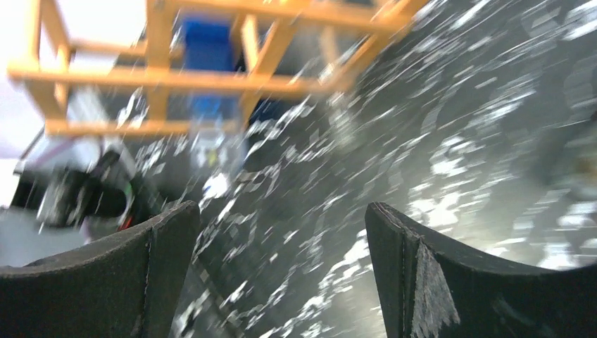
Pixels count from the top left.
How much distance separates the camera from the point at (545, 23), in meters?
0.323
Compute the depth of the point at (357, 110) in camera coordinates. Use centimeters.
38.4
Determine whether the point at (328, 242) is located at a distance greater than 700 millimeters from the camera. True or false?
false
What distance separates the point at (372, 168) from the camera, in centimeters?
36.2
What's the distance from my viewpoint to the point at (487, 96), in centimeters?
33.0
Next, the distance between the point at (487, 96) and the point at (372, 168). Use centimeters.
14.6
